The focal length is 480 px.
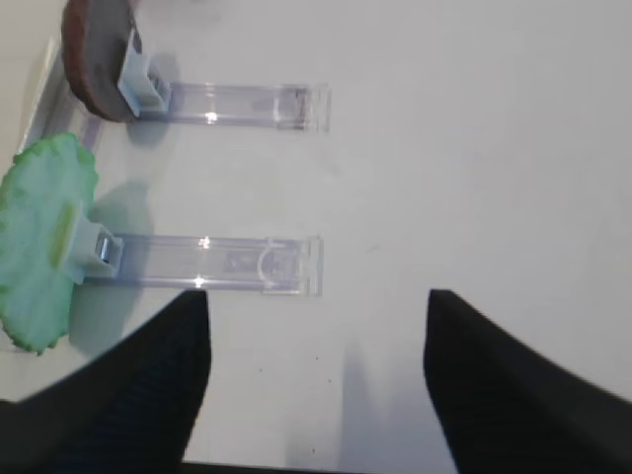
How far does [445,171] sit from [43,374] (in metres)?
0.29

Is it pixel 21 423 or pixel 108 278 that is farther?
pixel 108 278

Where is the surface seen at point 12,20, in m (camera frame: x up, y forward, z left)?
(0.165, 0.397, 0.251)

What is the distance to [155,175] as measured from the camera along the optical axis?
33.9 centimetres

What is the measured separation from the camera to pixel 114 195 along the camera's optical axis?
1.093 feet

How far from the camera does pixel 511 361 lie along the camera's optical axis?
0.08 metres

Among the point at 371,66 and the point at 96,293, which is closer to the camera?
the point at 96,293

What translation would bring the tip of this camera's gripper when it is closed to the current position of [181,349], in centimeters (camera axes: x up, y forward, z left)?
(-0.1, -2.3, 2.8)

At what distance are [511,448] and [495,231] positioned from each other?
0.26 metres

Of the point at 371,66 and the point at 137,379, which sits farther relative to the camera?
the point at 371,66

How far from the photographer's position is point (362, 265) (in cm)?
31.2

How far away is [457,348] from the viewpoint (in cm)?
9.8

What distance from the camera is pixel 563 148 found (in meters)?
0.35

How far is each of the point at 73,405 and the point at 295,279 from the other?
240 millimetres

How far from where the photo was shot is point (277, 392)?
0.923 feet

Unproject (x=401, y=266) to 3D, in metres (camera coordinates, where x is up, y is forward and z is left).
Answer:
(-0.029, 0.312, -0.053)

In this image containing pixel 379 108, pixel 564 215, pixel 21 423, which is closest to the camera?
pixel 21 423

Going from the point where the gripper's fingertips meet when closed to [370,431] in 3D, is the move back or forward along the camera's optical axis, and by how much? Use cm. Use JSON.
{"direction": "forward", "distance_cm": 15.1}

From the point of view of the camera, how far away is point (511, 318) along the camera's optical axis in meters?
0.30

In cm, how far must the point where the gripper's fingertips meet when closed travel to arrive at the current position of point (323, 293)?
18.3

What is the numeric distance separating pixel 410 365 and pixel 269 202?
13.9 centimetres

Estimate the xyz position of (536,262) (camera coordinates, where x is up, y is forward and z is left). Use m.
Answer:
(-0.026, 0.313, -0.140)

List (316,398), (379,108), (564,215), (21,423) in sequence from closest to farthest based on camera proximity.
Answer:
(21,423)
(316,398)
(564,215)
(379,108)

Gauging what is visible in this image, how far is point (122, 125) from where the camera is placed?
0.36 meters

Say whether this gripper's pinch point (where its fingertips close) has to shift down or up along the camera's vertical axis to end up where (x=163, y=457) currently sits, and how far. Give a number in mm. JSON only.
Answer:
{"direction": "down", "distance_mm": 19}

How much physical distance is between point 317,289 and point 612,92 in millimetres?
271

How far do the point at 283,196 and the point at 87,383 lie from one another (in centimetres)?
26.0
